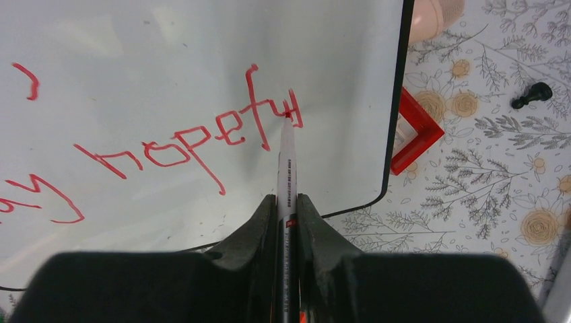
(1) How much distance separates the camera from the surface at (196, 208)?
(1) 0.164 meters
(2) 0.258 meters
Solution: (2)
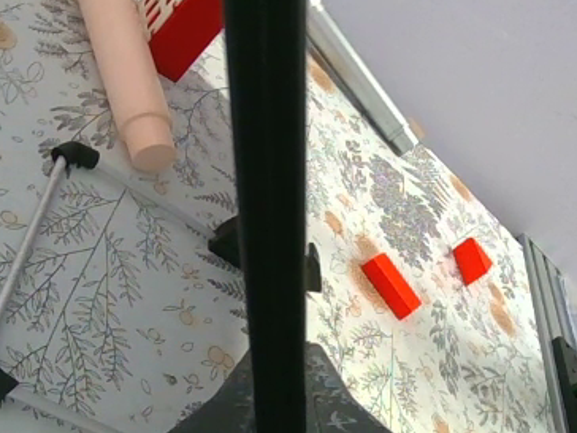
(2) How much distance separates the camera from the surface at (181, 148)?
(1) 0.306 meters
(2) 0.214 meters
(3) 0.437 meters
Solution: (3)
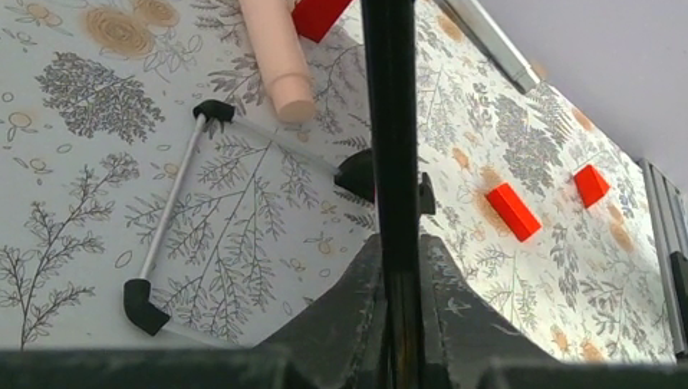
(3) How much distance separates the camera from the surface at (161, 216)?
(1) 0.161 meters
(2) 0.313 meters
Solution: (2)
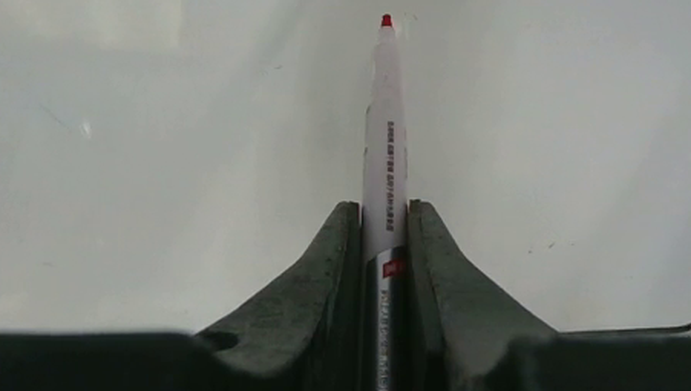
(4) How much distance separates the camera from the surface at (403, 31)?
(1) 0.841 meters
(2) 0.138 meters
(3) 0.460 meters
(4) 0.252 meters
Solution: (4)
